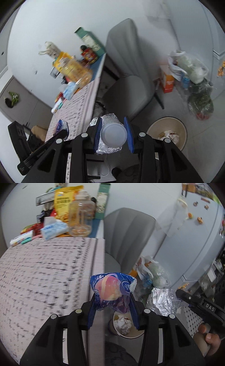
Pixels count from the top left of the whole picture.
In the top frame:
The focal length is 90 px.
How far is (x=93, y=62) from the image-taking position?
74.1cm

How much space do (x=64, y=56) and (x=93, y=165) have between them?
4.390 feet

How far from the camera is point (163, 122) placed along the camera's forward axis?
43.7 centimetres

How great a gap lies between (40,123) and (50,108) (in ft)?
1.561

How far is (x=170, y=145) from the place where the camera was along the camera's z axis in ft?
0.179

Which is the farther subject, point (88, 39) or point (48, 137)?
point (88, 39)

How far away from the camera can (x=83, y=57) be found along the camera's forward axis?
0.701m

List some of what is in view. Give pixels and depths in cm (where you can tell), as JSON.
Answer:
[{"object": "bin", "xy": [167, 134], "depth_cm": 51.0}, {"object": "crushed clear plastic bottle", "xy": [111, 132]}]

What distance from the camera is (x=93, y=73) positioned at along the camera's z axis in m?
0.562

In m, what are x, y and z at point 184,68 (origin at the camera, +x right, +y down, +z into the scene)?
(0.569, -0.224, 0.479)

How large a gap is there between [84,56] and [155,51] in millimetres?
712

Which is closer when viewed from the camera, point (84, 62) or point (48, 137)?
point (48, 137)

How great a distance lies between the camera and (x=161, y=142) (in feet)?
0.213

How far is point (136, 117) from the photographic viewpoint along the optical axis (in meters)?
0.994

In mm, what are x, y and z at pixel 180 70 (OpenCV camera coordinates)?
(541, -210, 505)

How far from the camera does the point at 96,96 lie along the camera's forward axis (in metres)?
0.363

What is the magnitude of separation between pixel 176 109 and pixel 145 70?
639mm

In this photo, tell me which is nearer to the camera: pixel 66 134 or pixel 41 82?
pixel 66 134
